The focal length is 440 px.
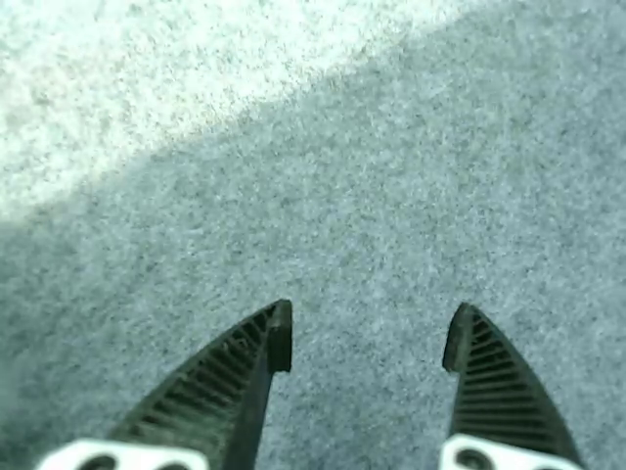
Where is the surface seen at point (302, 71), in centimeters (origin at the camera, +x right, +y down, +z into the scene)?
(-0.8, -6.1, 16.6)

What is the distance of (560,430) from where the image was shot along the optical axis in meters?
0.083

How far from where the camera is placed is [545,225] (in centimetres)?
16.8

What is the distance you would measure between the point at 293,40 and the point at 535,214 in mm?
113

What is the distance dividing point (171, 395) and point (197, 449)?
0.051 feet

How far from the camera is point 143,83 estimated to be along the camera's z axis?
15.4 cm

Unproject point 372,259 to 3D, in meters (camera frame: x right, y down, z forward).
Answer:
(0.017, 0.009, 0.153)

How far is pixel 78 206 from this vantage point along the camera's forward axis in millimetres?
142

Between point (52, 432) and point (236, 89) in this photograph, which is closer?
point (52, 432)

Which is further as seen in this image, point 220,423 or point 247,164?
point 247,164

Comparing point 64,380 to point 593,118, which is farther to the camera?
point 593,118

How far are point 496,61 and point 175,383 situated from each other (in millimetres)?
170

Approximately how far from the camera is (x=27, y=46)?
0.151 m

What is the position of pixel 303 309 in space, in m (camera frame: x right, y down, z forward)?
(-0.007, 0.025, 0.145)

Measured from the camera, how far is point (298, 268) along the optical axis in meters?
0.148

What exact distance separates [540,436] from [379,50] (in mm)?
144

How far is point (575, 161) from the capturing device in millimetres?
177

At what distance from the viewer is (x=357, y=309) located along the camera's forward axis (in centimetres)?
14.8

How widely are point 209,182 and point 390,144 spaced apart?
0.221 feet

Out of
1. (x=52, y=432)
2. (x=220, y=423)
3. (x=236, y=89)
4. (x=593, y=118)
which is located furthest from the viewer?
(x=593, y=118)

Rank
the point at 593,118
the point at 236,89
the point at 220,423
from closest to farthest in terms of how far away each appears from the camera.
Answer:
the point at 220,423
the point at 236,89
the point at 593,118

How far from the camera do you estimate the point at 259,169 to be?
154 millimetres

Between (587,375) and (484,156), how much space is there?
3.41 inches
